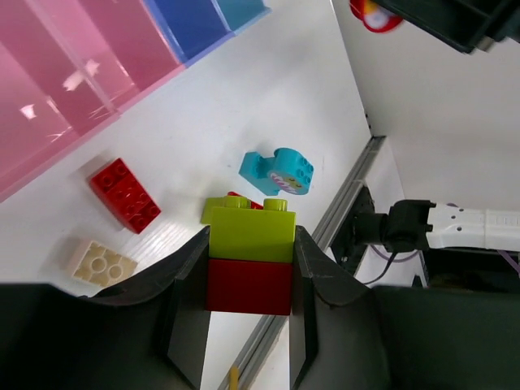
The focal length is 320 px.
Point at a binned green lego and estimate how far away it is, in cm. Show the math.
Position in the image: (244, 233)
Edges: (211, 226), (294, 231)
Size in the image = √((294 - 211)² + (231 - 226)²) = 83 px
True size ≈ 3.1 cm
Distance = focal length · true size / size in the image = 320 · 3.1 / 83 = 12.0 cm
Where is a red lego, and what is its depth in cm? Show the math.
Position in the image: (116, 186)
Edges: (103, 169), (146, 226)
Size in the image = √((146 - 103)² + (226 - 169)²) = 71 px
True size ≈ 6.2 cm
Distance = focal length · true size / size in the image = 320 · 6.2 / 71 = 27.9 cm
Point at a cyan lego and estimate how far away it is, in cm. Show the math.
Position in the image: (288, 171)
Edges: (239, 173), (313, 170)
Size in the image = √((313 - 239)² + (173 - 170)²) = 74 px
True size ≈ 9.3 cm
Distance = focal length · true size / size in the image = 320 · 9.3 / 74 = 40.2 cm
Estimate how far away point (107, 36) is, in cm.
27.8
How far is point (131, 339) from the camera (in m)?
0.057
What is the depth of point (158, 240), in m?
0.322
